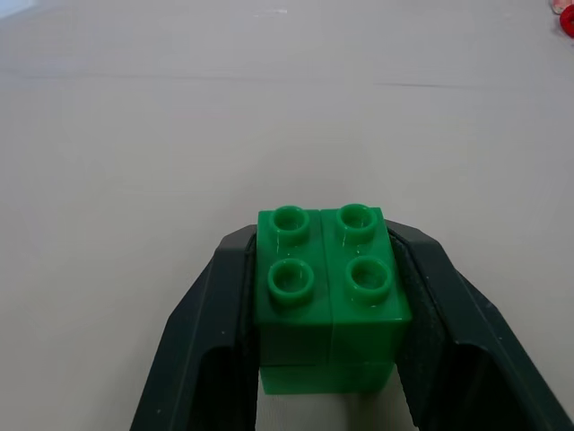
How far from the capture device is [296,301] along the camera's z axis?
0.229ft

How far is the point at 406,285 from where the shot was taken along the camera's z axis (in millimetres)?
72

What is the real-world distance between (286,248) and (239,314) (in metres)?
0.023

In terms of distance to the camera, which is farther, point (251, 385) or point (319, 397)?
point (319, 397)

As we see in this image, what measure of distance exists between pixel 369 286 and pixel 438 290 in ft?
0.049

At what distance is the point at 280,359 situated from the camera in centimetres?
7.8

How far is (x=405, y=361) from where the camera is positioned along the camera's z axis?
0.073 meters

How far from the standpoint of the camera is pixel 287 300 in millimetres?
69

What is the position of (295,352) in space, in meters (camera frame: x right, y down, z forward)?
(0.002, 0.029, 0.076)

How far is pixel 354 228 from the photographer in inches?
3.08

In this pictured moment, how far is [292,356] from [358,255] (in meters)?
0.026

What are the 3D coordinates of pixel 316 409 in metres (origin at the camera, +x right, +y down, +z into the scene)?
(0.007, 0.048, 0.087)

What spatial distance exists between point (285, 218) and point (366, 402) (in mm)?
50

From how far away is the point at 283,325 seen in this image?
69mm

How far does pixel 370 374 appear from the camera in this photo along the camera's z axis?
87 mm

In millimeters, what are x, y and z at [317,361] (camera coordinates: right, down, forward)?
(7, 33, 79)

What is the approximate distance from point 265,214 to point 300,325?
31 mm

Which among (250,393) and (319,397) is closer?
(250,393)

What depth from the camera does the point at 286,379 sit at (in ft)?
0.290
